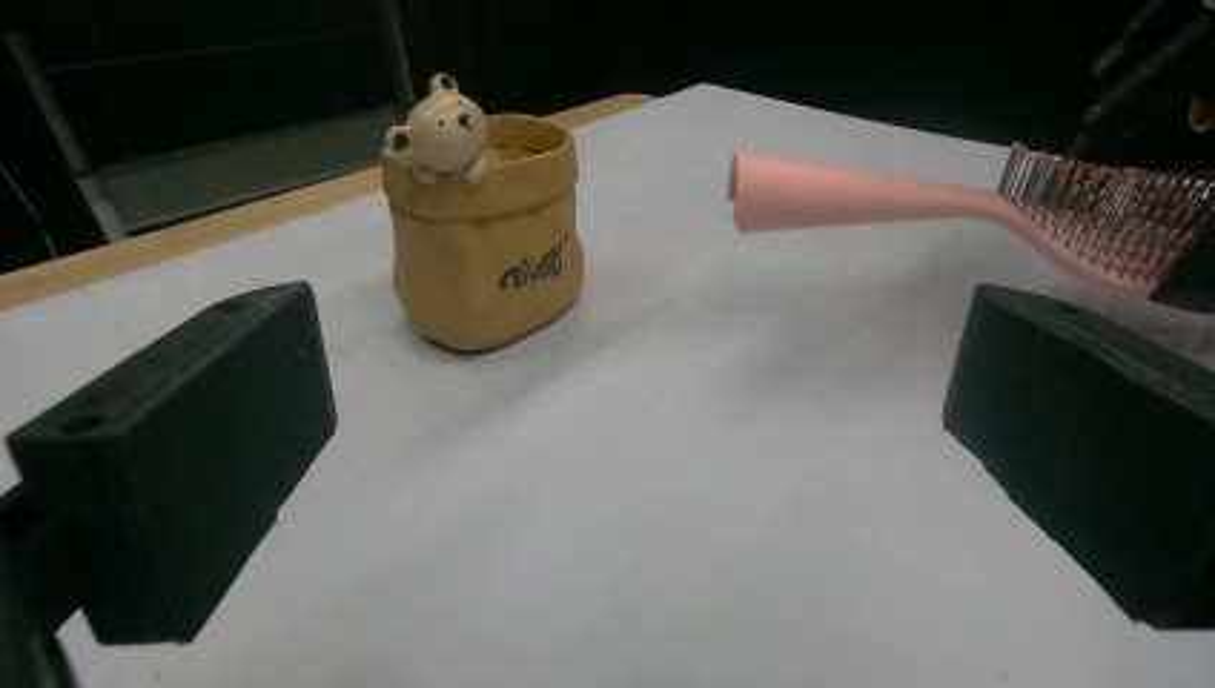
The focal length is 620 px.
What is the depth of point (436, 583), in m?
0.175
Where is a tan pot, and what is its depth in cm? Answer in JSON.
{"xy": [488, 268], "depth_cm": 24.0}
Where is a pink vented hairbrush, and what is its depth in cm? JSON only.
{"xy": [1119, 222], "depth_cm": 22.3}
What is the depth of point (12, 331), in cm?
27.8
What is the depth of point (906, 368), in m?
0.252
